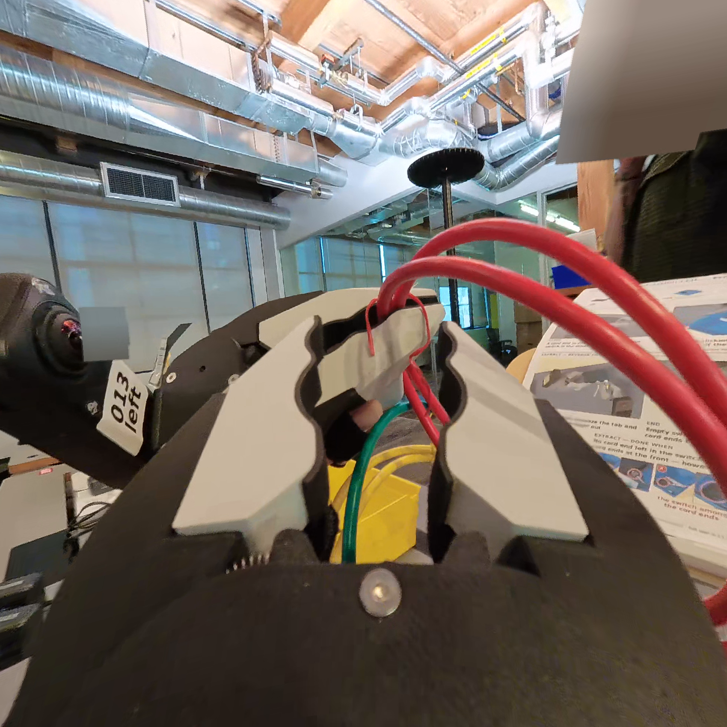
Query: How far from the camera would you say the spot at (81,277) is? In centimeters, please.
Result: 417.4 centimeters
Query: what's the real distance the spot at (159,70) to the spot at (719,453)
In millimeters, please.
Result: 3171 millimeters
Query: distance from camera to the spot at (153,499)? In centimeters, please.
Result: 6.8 centimeters
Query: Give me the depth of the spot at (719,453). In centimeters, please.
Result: 6.1 centimeters
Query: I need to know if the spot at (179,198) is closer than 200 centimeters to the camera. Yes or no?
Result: No
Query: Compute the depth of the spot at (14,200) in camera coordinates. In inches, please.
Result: 148.7 inches
